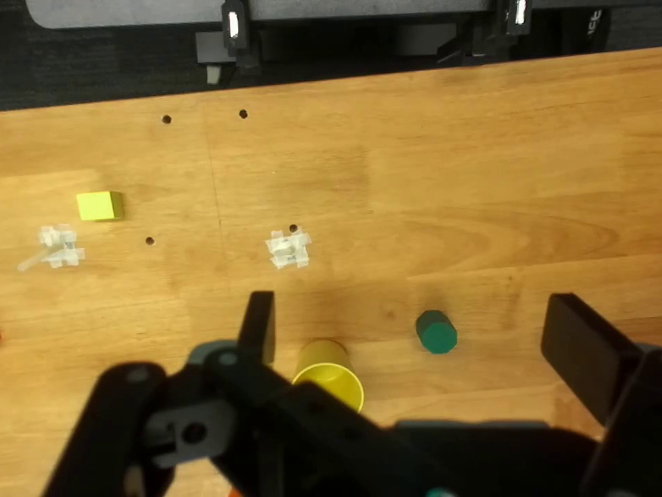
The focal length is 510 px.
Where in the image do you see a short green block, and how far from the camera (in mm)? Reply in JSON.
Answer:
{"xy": [436, 336], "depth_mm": 553}

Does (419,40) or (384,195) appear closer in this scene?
(384,195)

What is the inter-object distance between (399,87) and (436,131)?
0.197 feet

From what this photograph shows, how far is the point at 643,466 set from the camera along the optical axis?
77 millimetres

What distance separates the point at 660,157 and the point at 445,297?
27.1cm

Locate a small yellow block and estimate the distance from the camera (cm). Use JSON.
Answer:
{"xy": [99, 206], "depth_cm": 51.2}

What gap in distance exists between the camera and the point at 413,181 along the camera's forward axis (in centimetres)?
55.0

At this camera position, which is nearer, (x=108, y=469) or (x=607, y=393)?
(x=108, y=469)

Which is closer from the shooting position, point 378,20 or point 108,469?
point 108,469

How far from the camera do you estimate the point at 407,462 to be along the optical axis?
0.247ft

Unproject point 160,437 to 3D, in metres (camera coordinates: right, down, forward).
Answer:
(-0.036, 0.040, 0.107)

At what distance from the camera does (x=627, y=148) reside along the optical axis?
55.1 centimetres

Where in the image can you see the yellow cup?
(328, 366)

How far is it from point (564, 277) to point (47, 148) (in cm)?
58.3

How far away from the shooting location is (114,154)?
0.53 meters

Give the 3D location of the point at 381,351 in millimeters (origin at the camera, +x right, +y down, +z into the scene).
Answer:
(59, 122, 597)

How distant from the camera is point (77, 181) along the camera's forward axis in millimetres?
534

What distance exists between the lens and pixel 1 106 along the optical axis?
119.5 centimetres

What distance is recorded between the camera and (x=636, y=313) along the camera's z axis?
1.962 feet

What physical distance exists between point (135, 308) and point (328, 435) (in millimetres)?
537
